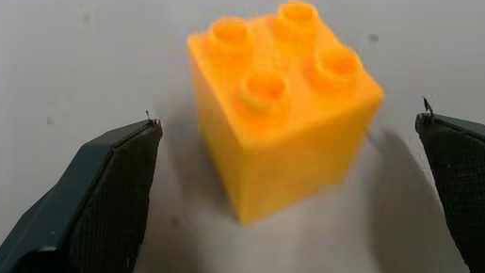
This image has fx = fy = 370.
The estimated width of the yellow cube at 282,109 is 4.2 cm.
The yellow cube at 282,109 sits 7.3 cm from the camera.
